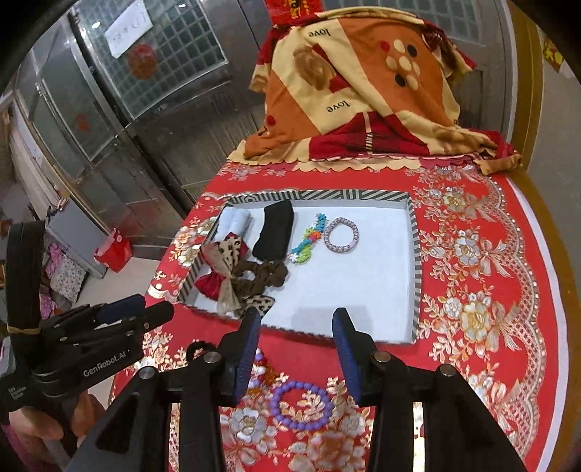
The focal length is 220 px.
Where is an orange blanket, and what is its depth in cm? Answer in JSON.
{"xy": [354, 84], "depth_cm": 40.3}
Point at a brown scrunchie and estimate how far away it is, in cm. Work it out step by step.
Pixel: (269, 274)
Opposite edges: (231, 281), (286, 268)
Size in the image = sqrt((286 - 231)^2 + (281 - 268)^2) = 57 px
Physical size ≈ 7.7 cm
Distance = focal length * physical size / size in the image = 220 * 7.7 / 57 = 29.7 cm
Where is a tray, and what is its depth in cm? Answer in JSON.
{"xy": [376, 281], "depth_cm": 27.7}
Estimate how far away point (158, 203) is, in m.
1.226
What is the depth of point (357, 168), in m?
0.422
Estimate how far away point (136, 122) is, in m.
0.766
